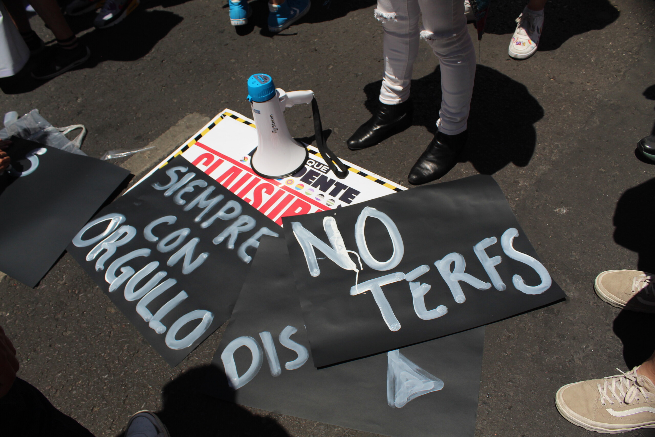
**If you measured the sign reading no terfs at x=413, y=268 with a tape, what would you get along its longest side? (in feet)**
2.0

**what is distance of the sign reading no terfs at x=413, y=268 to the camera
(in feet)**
3.8

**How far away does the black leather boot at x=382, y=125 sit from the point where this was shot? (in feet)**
4.7

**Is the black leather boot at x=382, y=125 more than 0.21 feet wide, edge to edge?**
Yes.

